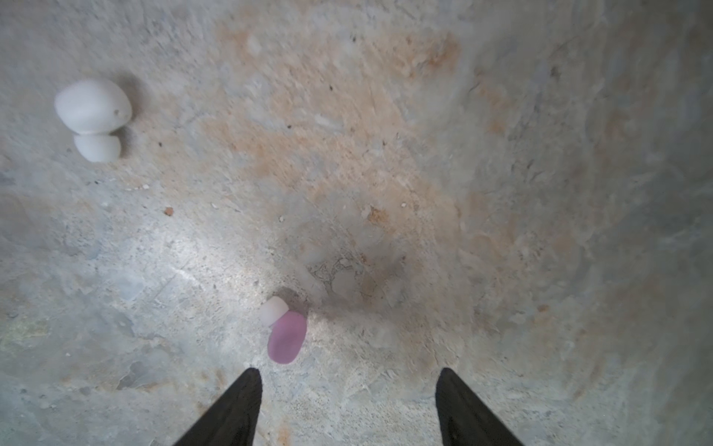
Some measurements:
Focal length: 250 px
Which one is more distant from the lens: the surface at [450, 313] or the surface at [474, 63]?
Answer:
My answer is the surface at [450, 313].
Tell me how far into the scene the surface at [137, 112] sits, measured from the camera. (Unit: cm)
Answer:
Roughly 9.7 cm from the viewpoint.
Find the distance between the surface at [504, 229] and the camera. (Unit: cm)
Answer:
Somewhere near 11.3 cm.
